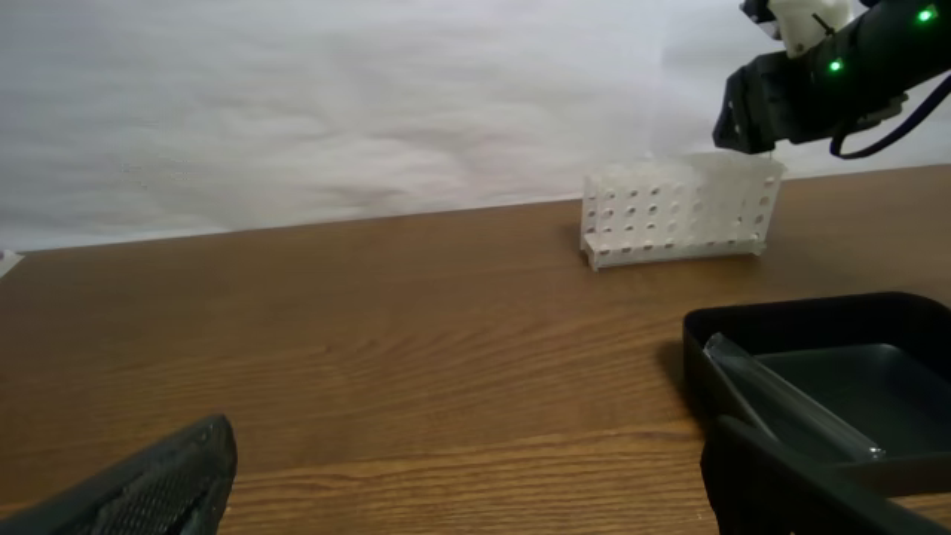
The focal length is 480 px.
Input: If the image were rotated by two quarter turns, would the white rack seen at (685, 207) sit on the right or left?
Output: left
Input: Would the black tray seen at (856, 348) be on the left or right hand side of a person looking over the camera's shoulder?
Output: right
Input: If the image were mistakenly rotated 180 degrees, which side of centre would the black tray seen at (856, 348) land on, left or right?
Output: left
